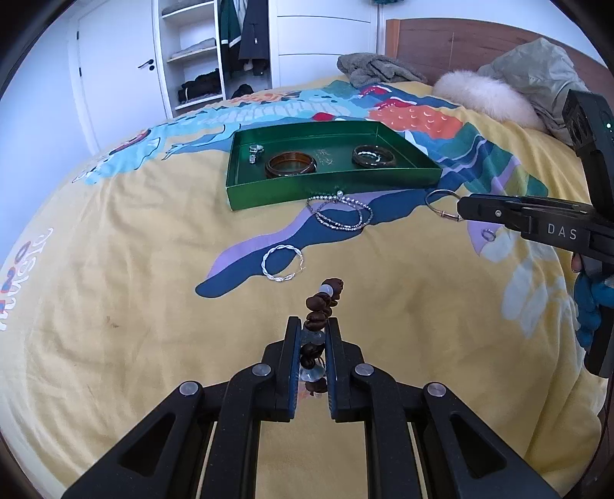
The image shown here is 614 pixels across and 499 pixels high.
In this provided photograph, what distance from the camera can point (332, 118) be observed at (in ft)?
1.54

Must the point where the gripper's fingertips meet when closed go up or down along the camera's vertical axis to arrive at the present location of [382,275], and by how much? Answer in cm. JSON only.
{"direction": "up", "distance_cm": 2.2}

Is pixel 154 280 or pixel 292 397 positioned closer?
pixel 292 397

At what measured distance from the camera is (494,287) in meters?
0.19

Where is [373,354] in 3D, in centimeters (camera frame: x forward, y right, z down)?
(16.3, 4.5, 7.0)

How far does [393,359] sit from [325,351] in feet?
0.29

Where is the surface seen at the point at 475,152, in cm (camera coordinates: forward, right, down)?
(34.3, 31.7, -21.2)

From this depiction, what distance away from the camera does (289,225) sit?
0.25 m

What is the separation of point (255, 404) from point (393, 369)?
0.407ft

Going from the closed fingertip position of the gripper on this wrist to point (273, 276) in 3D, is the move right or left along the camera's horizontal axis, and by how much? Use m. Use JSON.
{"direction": "left", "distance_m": 0.034}

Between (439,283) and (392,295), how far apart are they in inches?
2.08

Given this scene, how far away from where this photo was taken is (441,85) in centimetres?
45.6

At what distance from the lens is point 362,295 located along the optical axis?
0.646ft

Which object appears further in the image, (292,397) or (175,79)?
(175,79)

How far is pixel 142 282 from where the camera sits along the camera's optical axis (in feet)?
0.67

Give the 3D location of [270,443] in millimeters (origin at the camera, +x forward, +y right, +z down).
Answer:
(122, -28, 122)

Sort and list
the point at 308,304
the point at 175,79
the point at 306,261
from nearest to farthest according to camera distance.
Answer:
1. the point at 308,304
2. the point at 306,261
3. the point at 175,79

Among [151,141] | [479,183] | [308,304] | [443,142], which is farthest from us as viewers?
[151,141]

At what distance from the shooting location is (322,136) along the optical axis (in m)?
0.43

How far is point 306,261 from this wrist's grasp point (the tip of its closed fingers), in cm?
9.5

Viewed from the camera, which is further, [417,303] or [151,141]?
[151,141]

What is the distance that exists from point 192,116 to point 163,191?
592mm

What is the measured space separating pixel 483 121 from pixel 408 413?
22.80 inches

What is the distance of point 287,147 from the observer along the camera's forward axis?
0.39 meters

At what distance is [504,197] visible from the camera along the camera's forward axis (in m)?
0.13

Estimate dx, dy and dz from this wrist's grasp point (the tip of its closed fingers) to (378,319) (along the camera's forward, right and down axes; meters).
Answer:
(0.052, 0.054, 0.012)

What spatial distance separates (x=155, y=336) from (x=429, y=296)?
248 mm
